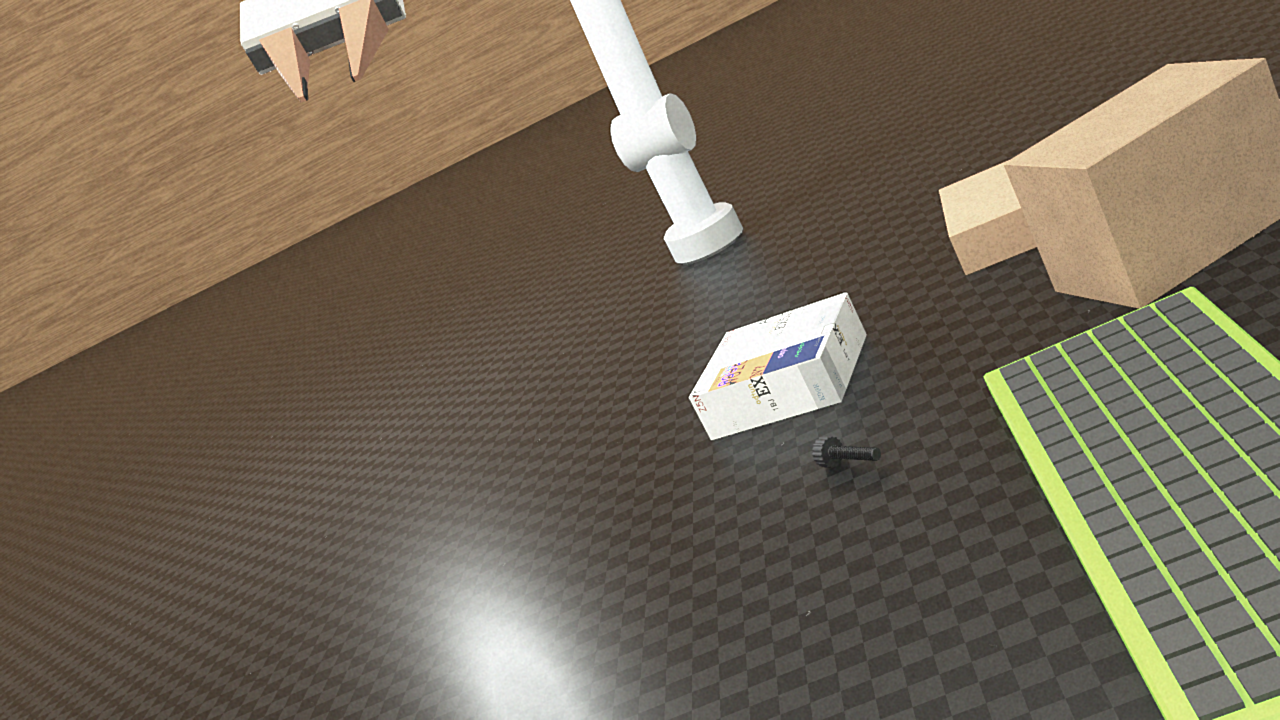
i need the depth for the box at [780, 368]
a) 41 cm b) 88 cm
b
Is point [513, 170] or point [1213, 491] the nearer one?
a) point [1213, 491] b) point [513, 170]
a
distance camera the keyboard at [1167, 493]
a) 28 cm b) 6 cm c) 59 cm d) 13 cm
c
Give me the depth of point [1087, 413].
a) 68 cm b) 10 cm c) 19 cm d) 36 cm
a
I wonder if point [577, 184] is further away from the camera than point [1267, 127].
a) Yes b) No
a
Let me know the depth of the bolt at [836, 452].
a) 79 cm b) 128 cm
a
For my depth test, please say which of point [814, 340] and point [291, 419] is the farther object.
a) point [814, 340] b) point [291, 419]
b
